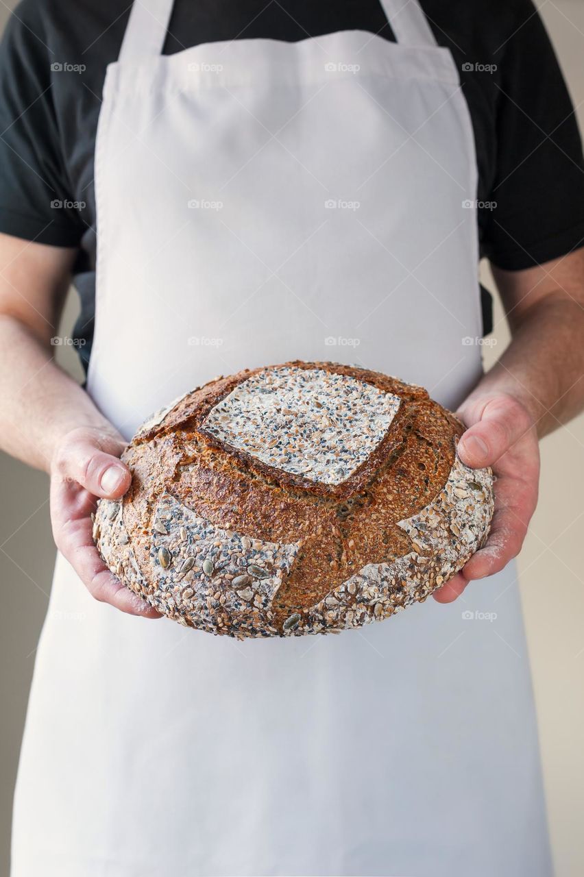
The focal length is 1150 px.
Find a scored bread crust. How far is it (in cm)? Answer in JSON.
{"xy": [290, 519], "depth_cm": 75.7}
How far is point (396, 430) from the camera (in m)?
0.789
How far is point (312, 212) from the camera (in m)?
0.948
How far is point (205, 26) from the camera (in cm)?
98.3
